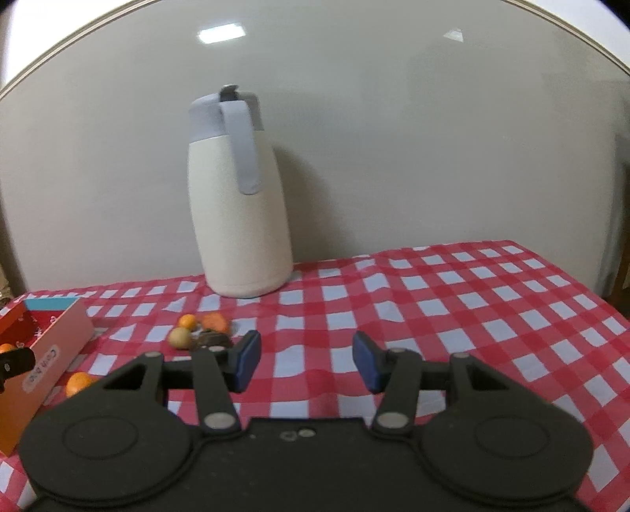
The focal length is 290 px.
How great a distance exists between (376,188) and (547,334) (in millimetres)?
348

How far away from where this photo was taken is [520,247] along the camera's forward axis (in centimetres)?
43.1

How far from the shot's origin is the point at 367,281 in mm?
382

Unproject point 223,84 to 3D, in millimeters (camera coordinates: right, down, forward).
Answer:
(-137, -300, 399)

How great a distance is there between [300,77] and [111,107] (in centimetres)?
35.3

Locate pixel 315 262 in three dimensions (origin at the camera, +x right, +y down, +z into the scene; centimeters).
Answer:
(1.5, -0.8, 47.1)

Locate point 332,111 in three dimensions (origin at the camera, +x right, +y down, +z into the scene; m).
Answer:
(0.041, -0.250, 0.423)

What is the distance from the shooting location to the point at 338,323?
31.4cm

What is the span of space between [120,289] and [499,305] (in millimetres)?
588

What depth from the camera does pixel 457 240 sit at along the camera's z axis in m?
0.509

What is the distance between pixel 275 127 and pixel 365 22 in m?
0.252

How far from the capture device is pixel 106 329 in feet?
1.101

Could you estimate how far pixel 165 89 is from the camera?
1.293 feet

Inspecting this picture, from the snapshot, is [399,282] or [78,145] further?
[78,145]

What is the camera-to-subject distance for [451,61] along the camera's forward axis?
38.1 centimetres

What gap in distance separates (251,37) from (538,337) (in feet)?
1.900

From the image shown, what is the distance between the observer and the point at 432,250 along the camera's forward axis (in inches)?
18.24

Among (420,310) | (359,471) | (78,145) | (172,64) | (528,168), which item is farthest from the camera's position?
(528,168)

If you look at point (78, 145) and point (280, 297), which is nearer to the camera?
point (280, 297)

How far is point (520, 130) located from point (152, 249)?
769 mm

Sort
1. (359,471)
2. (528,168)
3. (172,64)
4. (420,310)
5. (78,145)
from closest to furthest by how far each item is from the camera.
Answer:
(359,471)
(420,310)
(172,64)
(78,145)
(528,168)

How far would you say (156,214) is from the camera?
480 mm

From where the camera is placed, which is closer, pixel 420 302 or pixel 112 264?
pixel 420 302
